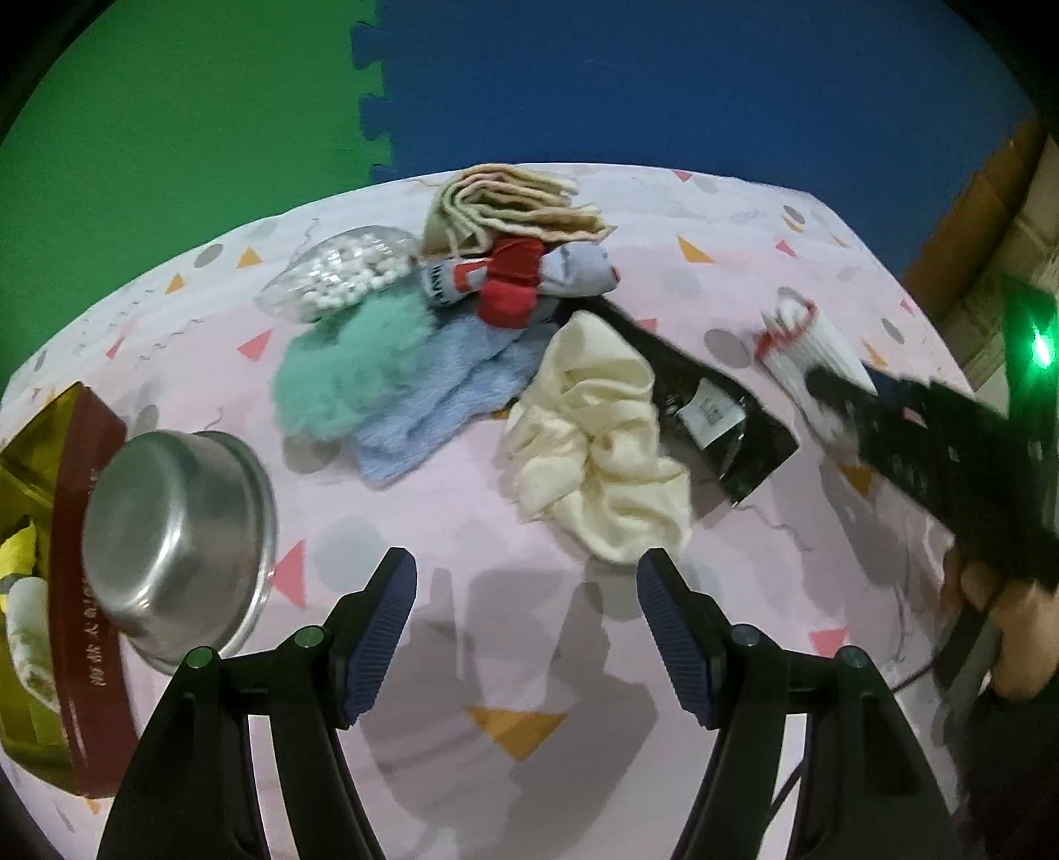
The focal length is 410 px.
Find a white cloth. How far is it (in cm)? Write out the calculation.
Pixel: (582, 428)
Edges: (551, 341), (629, 563)
Span in pixels = sqrt((629 - 551)^2 + (563 - 341)^2) = 235 px
Real span: about 8.9 cm
Distance from the camera = focal length * real span / span in pixels = 410 * 8.9 / 235 = 15.5 cm
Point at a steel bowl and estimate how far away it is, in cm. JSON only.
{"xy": [204, 497], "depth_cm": 12.7}
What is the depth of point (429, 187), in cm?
28.3
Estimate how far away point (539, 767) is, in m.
0.117
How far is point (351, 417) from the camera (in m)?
0.131
